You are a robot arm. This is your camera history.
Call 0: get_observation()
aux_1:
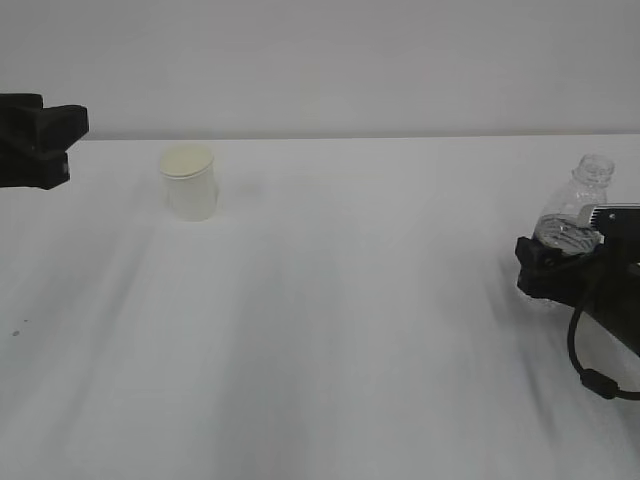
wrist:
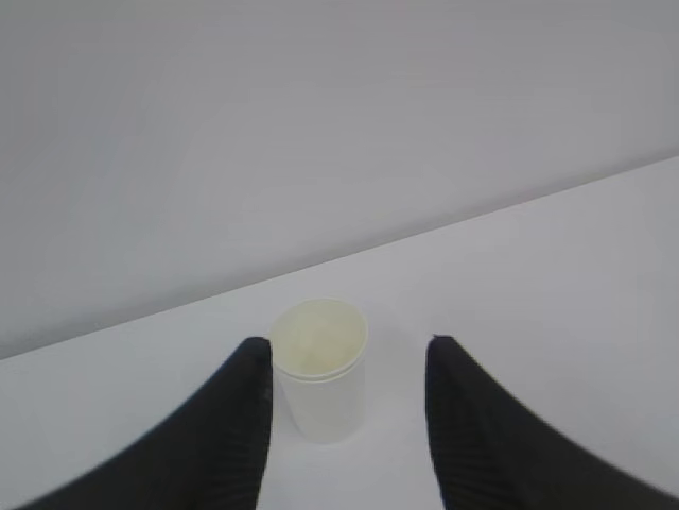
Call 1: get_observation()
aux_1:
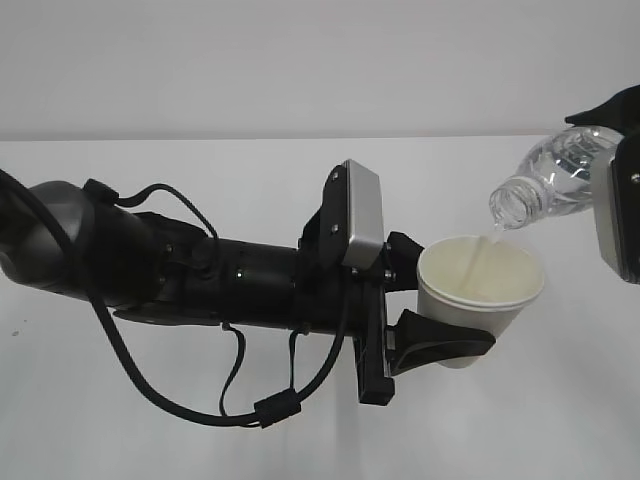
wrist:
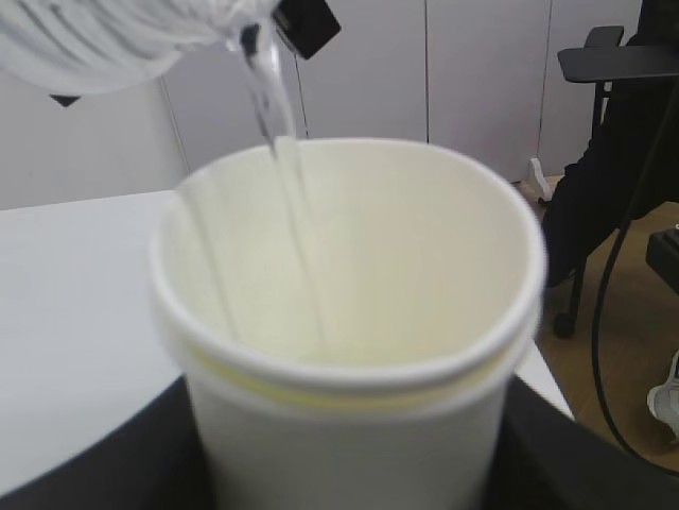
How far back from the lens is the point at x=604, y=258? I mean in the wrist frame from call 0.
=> 51.8 cm
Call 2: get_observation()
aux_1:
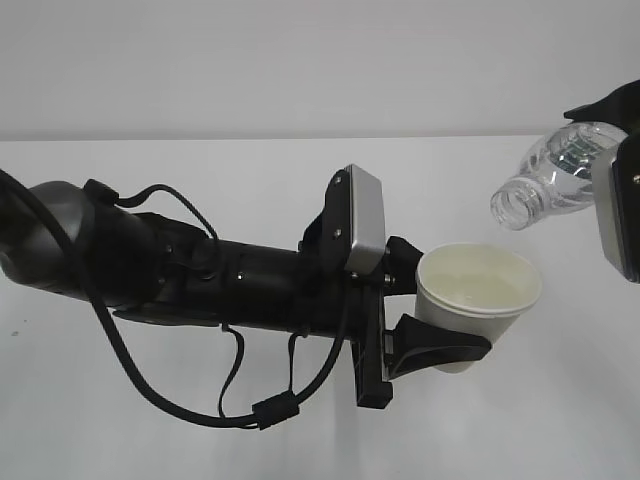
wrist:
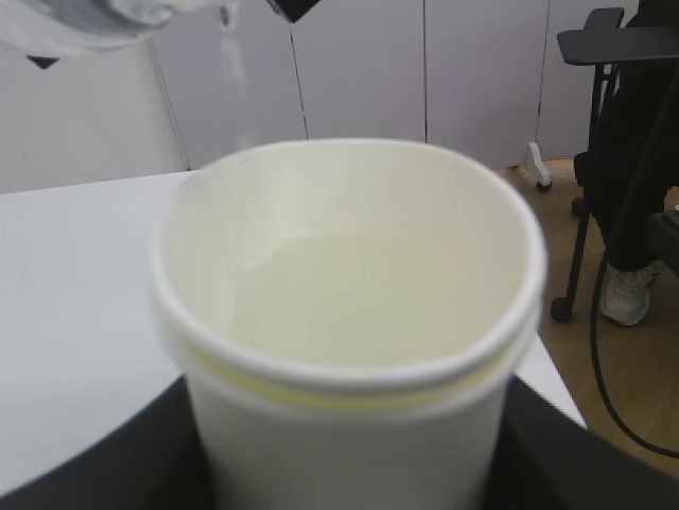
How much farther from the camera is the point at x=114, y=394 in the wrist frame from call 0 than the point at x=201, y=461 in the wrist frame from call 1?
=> 35.0 cm
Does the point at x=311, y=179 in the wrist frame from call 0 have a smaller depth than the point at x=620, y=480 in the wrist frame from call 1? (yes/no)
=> no
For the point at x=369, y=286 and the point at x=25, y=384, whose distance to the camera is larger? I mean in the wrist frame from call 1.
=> the point at x=25, y=384
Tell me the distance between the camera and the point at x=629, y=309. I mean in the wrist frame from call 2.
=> 133.2 cm
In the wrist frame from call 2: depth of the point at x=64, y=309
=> 38.7 cm
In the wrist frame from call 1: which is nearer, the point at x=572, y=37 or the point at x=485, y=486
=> the point at x=485, y=486
